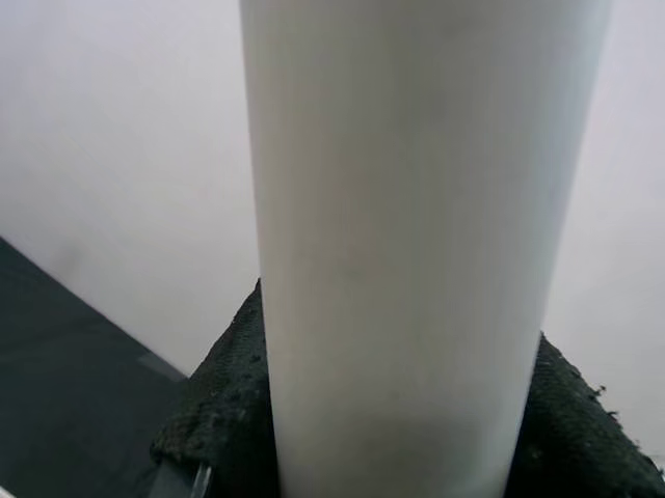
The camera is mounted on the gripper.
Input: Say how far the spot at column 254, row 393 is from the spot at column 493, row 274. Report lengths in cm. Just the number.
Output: 3.7
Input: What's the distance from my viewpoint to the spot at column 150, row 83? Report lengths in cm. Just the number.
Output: 56.2
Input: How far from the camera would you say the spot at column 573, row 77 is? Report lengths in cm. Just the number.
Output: 4.9
